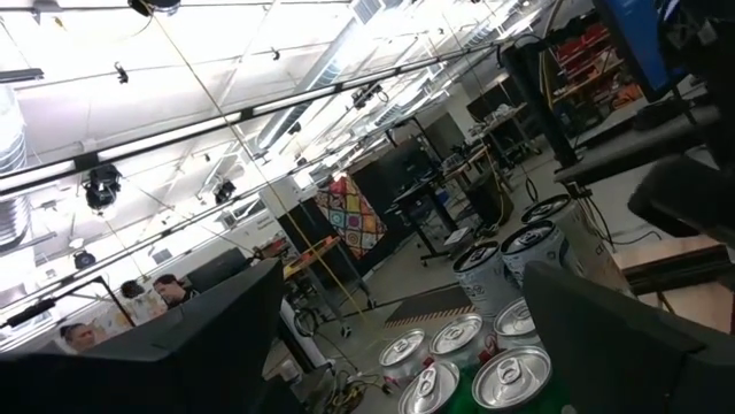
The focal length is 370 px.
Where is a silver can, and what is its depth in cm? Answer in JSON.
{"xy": [404, 355], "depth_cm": 35.0}
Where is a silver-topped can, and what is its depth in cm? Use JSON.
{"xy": [536, 243], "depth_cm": 31.2}
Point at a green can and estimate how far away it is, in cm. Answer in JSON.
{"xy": [517, 386], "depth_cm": 21.6}
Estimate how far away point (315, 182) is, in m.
5.083
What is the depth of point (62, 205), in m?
3.601
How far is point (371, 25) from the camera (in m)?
3.637
